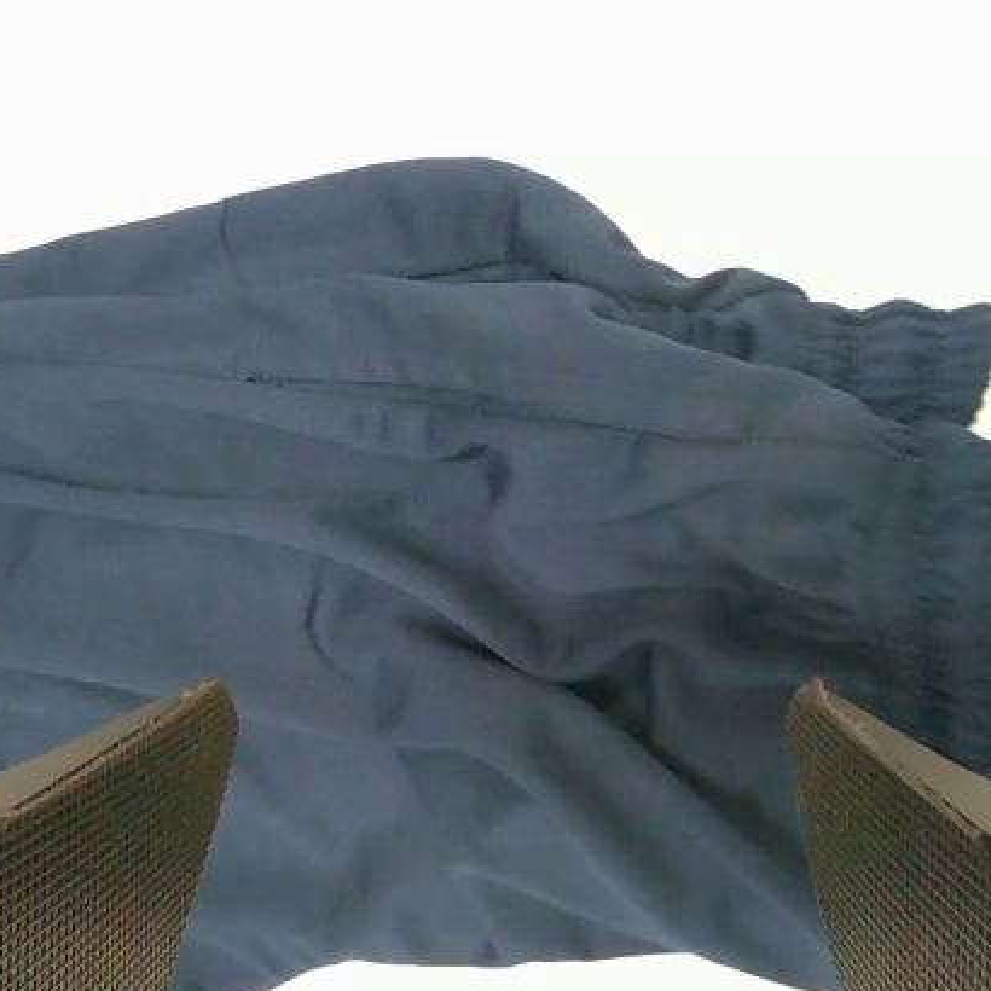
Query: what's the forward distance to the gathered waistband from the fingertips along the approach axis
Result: roughly 5.4 centimeters
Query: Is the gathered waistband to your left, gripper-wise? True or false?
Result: false
